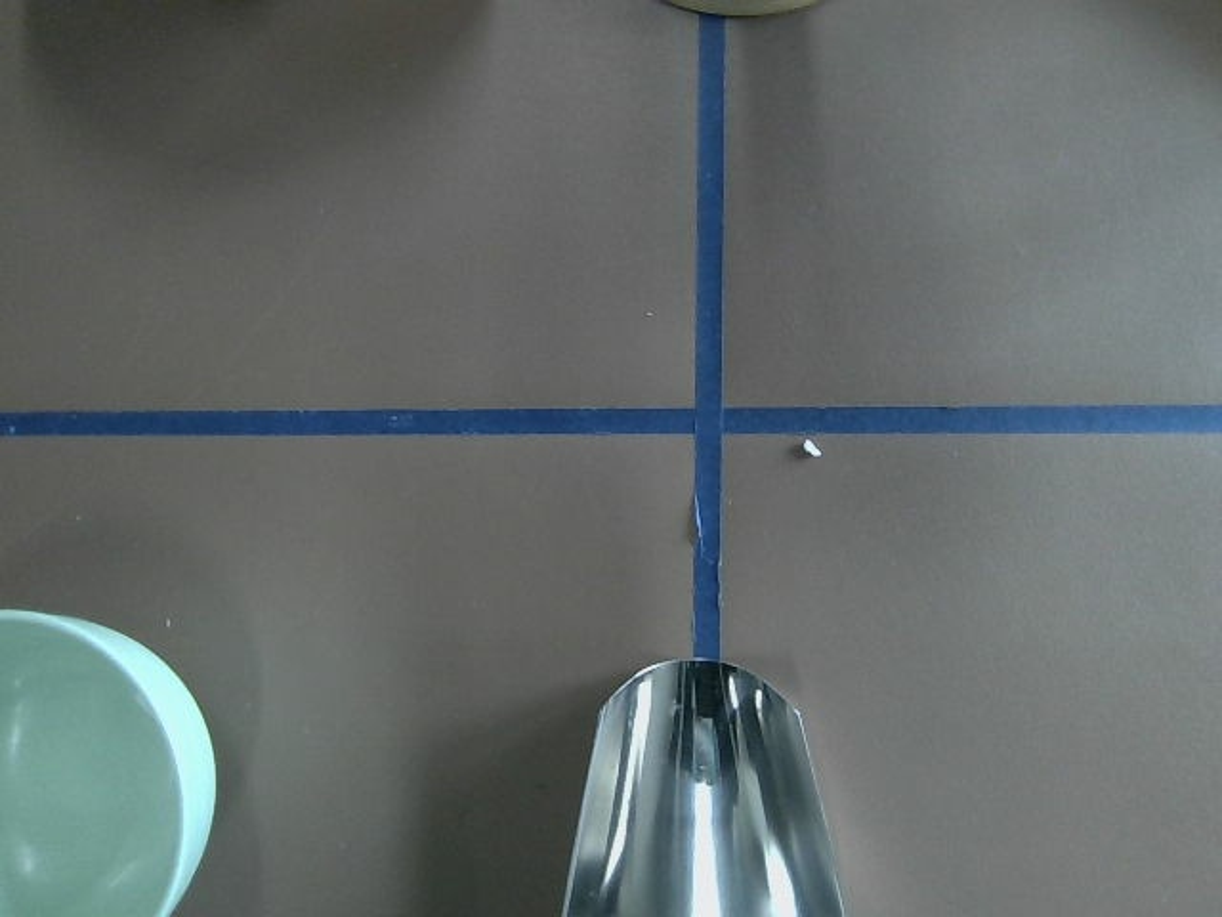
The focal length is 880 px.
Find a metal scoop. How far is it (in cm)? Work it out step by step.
Pixel: (701, 822)
Edge pixels: (587, 788), (816, 788)
Apparent size = 816 - 587 = 229 px
Actual size ≈ 8.3 cm
Depth = focal length × actual size / apparent size = 880 × 8.3 / 229 = 31.9 cm
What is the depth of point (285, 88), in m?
0.362
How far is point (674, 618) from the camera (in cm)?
33.5
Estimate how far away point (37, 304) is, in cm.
36.9
